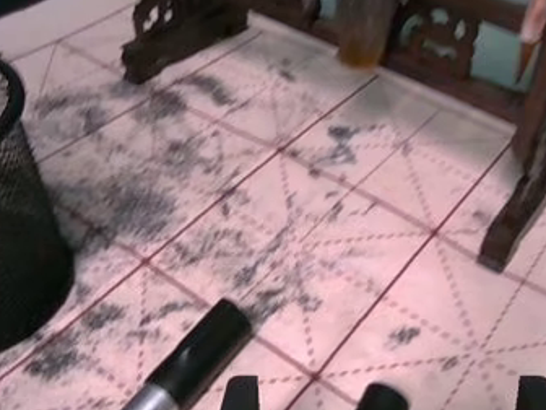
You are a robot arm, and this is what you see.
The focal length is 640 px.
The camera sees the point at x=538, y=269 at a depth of 30 centimetres.
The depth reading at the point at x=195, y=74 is 43 centimetres.
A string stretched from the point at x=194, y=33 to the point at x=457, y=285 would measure 25 centimetres.
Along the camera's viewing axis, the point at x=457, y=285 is 29 centimetres out.
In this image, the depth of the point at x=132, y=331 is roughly 29 centimetres.
